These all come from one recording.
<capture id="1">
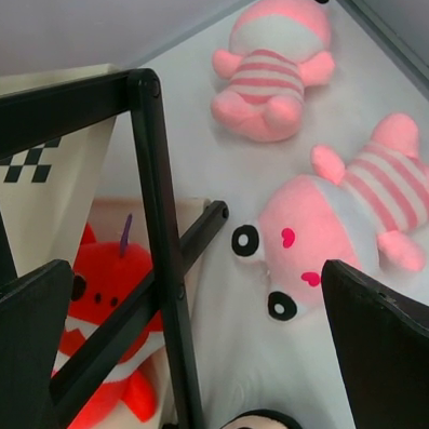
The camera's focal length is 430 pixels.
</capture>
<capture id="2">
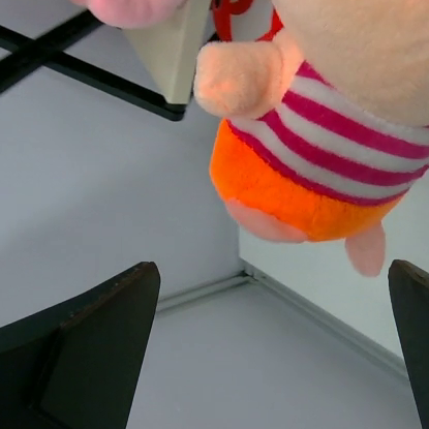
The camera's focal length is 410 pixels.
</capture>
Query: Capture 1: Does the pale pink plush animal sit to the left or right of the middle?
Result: right
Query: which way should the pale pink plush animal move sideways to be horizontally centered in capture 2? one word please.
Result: right
